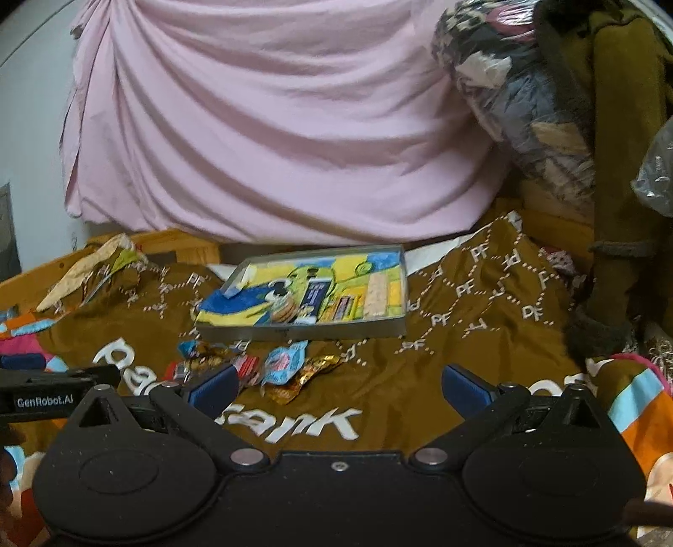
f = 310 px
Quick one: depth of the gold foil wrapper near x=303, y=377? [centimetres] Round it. 38 cm
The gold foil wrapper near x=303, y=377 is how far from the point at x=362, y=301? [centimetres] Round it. 19 cm
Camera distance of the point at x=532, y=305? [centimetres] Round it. 38 cm
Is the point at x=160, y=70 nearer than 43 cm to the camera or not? No
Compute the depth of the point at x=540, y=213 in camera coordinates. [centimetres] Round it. 53 cm
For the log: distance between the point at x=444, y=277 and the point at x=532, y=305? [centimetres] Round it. 17 cm
